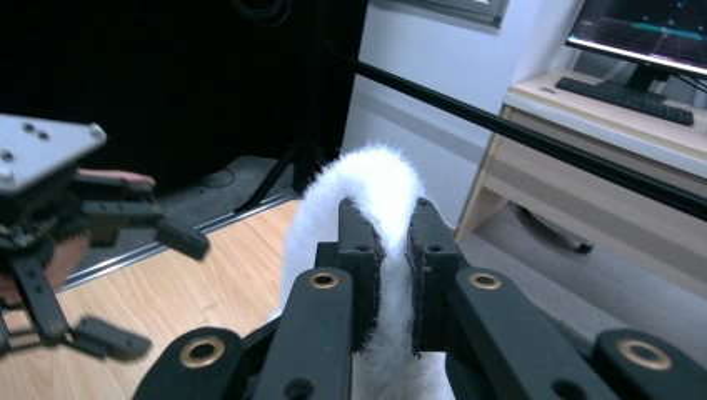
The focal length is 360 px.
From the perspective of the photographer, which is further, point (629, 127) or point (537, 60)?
point (537, 60)

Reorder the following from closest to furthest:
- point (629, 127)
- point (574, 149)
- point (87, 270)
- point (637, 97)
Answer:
1. point (87, 270)
2. point (574, 149)
3. point (629, 127)
4. point (637, 97)

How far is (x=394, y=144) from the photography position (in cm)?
171.4

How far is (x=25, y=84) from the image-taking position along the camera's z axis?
1.09 meters

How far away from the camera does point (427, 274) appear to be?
78 millimetres

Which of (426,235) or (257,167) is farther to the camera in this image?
(257,167)

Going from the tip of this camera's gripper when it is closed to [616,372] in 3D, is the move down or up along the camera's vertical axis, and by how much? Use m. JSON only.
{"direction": "down", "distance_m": 0.018}

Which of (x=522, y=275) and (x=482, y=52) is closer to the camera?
(x=482, y=52)

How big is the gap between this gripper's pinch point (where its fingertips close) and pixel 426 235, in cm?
2.8

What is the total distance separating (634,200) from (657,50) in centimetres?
56.4

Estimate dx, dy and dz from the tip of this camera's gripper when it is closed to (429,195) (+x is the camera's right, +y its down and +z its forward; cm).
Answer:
(34.4, -2.4, 156.0)

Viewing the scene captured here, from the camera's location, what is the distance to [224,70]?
1547mm

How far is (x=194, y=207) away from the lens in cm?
165.6

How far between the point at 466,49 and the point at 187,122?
116.6 centimetres

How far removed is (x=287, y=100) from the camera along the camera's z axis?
1.89 meters

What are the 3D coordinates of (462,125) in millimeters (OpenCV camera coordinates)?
(437, -294, 1441)

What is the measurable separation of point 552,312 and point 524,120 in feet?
2.44

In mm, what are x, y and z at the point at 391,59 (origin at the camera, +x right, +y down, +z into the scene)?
(162, -598, 1540)

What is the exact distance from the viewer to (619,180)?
0.87 meters

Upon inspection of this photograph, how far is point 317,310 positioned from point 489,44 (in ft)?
4.56

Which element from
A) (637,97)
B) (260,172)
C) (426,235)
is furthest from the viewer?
(260,172)

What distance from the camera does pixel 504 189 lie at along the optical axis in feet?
4.72

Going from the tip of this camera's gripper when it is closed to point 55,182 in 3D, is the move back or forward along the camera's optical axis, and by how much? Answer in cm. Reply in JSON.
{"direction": "forward", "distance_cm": 10.6}

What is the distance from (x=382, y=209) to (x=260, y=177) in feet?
6.28

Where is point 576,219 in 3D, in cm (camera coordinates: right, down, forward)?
(79.6, 7.0, 128.5)

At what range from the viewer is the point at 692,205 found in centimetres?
78.6

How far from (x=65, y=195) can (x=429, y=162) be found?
1484 millimetres
